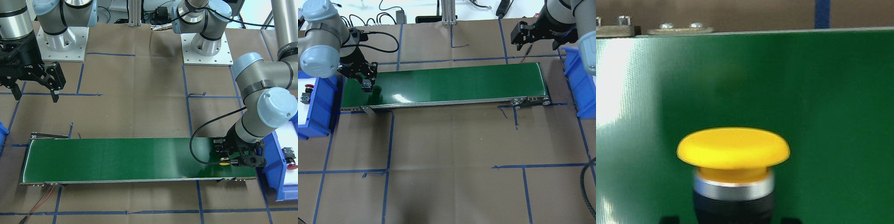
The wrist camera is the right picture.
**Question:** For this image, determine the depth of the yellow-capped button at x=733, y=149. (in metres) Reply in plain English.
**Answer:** The yellow-capped button at x=733, y=149 lies at roughly 0.145 m from the camera.

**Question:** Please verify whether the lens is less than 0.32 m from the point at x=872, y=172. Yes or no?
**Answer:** Yes.

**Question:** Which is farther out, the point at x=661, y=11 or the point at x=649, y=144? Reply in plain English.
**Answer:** In terms of distance to the camera, between the point at x=661, y=11 and the point at x=649, y=144 the larger belongs to the point at x=661, y=11.

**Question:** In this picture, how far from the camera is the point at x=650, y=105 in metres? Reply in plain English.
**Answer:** By my estimate, the point at x=650, y=105 is 0.200 m from the camera.

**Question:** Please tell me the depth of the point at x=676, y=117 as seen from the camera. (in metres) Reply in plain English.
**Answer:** Looking through the camera, the point at x=676, y=117 is about 0.203 m away.

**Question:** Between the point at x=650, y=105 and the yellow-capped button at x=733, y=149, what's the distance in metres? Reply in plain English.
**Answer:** The distance separating the point at x=650, y=105 and the yellow-capped button at x=733, y=149 is roughly 0.072 m.

